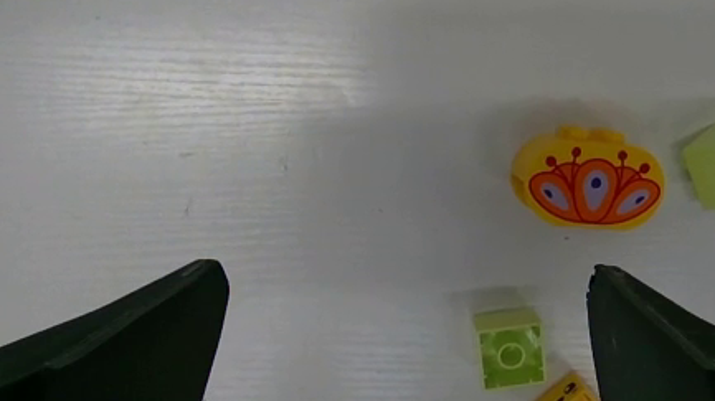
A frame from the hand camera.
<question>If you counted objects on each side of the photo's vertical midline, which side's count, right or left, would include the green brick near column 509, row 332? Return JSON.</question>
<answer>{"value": "right"}</answer>
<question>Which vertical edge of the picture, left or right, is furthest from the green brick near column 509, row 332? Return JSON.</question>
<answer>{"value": "left"}</answer>
